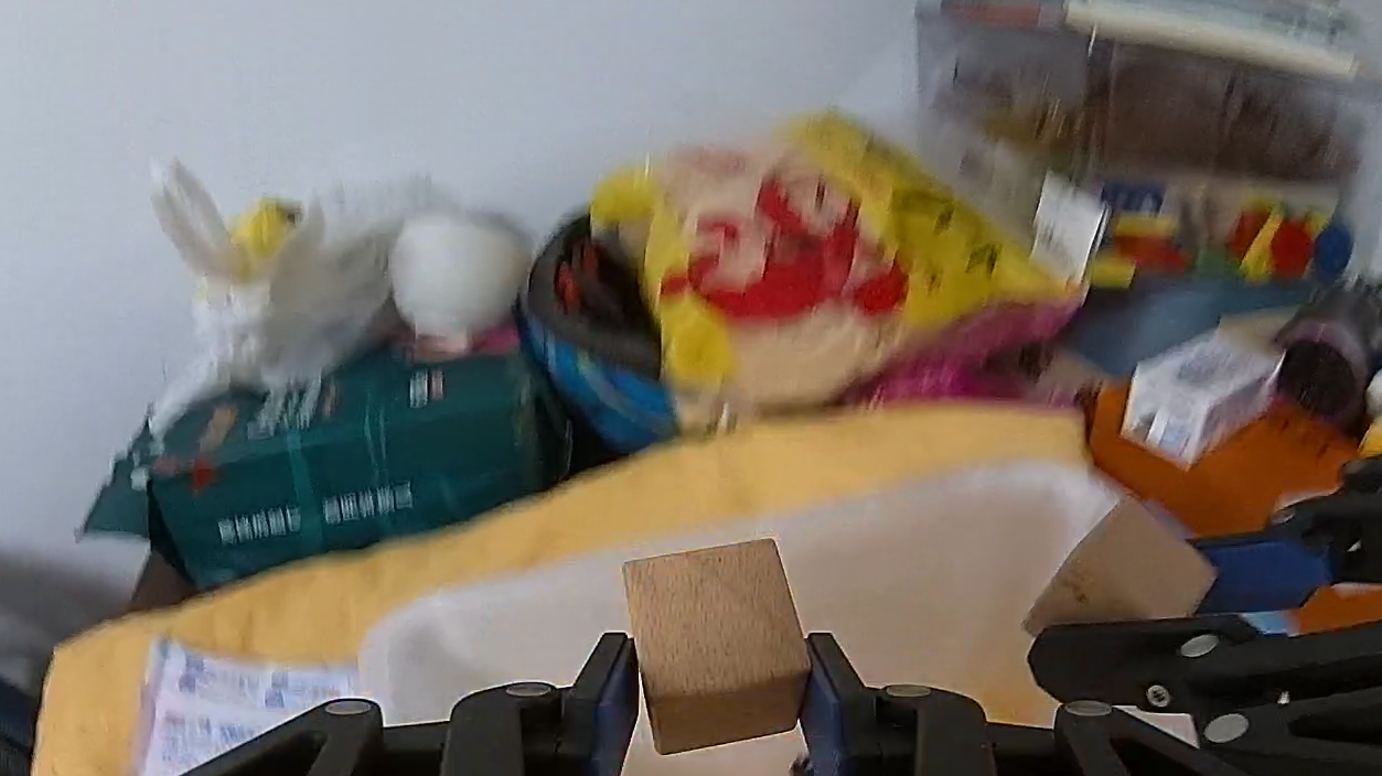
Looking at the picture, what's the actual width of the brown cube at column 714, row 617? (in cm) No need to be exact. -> 3 cm
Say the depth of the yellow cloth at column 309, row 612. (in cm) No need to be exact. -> 38 cm
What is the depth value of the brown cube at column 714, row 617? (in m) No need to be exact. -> 0.13 m
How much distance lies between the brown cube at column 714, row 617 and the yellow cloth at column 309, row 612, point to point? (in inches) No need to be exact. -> 13 in
